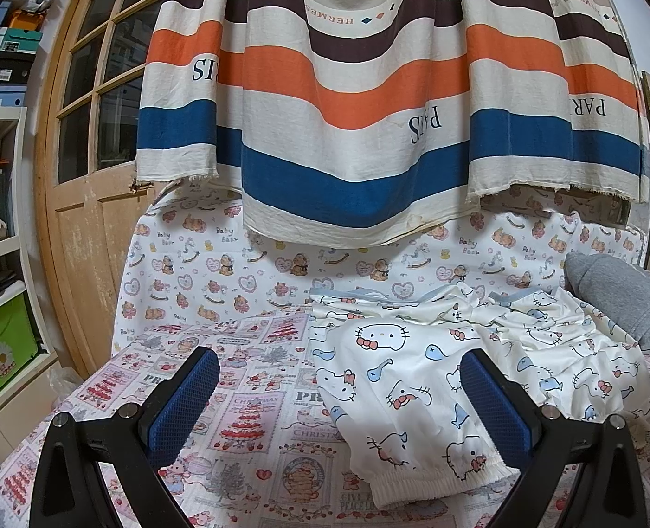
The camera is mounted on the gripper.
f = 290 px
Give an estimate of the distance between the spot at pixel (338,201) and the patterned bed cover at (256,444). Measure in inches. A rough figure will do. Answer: I'd say 11 in.
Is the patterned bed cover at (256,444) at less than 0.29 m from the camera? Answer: yes
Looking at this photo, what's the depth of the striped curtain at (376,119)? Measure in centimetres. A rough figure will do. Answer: The depth is 32 cm.
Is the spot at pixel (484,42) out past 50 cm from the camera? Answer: no
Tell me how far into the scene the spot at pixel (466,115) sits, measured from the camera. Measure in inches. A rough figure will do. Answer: 14 in from the camera.
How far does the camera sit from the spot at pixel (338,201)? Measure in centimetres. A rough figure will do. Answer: Looks like 33 cm.
